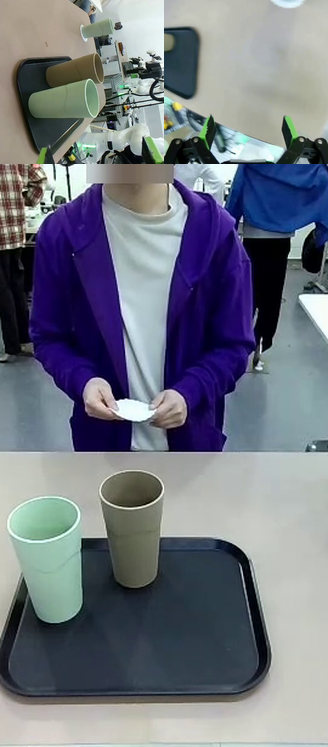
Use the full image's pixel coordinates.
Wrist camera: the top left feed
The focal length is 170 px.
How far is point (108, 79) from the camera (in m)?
2.470
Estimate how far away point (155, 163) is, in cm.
9.6
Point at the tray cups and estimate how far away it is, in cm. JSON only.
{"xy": [65, 100], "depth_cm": 34.7}
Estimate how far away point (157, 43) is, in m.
3.097
